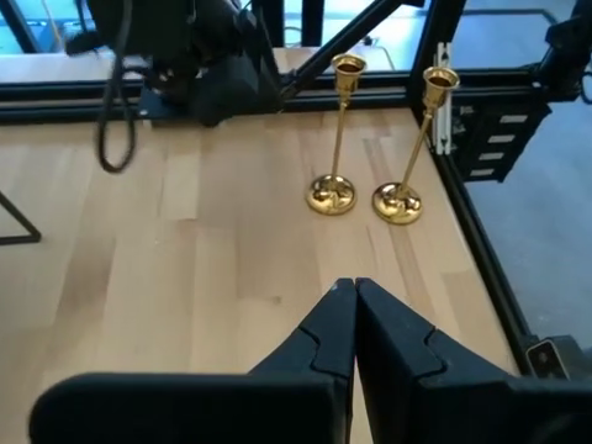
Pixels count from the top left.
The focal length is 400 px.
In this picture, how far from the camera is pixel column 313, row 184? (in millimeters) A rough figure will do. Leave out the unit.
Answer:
526
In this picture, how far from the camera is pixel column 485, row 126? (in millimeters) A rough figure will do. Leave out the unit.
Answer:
671
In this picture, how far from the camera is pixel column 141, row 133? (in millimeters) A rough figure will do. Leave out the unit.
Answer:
586
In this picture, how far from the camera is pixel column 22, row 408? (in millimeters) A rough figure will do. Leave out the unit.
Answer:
371
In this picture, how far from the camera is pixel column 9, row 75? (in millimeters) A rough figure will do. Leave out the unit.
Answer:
641
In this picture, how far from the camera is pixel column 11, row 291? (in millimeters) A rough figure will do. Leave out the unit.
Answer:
438
